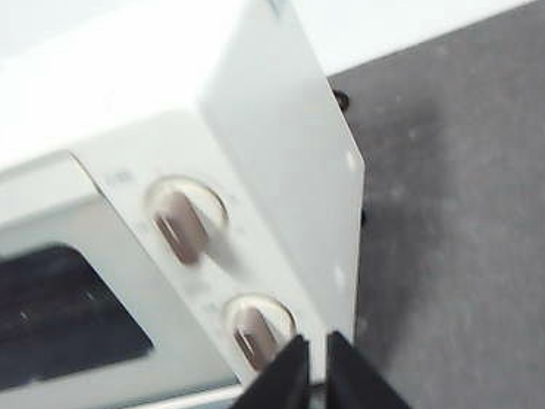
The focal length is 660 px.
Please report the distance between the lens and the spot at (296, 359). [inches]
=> Somewhere near 4.3 inches.
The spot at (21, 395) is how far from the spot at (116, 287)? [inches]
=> Somewhere around 5.0 inches.
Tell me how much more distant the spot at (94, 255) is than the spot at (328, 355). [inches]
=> Estimated 8.9 inches.
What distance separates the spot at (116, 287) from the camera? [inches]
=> The depth is 13.7 inches.
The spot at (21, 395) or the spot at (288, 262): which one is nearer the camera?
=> Should be the spot at (288, 262).
